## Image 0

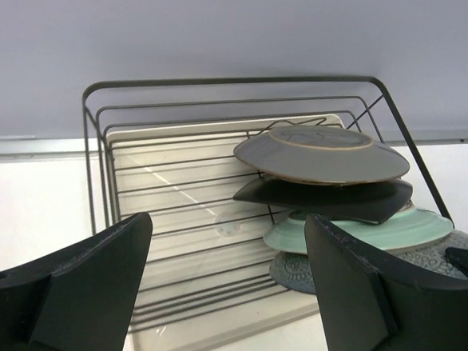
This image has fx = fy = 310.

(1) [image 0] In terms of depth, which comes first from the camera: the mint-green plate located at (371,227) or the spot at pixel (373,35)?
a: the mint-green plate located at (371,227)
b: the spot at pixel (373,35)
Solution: a
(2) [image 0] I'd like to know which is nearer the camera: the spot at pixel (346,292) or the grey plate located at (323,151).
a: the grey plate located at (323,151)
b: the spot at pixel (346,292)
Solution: b
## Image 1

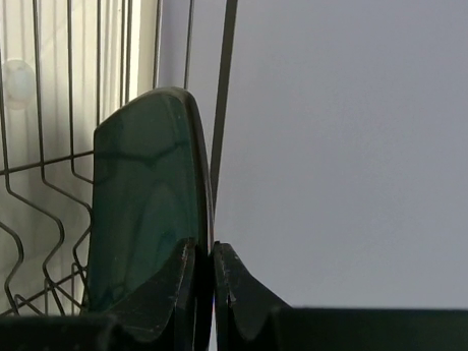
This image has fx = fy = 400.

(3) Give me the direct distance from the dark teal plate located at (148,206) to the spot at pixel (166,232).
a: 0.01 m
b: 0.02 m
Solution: b
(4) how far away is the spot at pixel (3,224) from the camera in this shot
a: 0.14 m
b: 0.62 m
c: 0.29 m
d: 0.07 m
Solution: c
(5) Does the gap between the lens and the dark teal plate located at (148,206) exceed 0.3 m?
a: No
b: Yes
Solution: a
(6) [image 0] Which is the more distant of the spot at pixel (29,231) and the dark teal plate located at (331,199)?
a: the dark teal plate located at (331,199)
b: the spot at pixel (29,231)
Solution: b
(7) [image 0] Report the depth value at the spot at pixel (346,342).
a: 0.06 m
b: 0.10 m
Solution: b
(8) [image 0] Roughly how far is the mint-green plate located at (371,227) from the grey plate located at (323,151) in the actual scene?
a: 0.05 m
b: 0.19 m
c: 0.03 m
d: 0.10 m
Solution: d
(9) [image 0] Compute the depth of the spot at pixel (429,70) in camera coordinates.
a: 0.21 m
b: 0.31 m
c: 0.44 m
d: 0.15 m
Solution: c
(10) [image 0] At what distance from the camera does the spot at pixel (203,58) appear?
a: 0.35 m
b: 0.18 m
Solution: a
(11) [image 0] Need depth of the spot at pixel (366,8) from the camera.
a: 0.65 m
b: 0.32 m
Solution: b
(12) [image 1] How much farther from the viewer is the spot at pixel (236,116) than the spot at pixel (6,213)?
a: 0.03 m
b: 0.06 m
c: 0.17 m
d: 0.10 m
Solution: d
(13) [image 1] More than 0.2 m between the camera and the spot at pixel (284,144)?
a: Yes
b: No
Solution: a
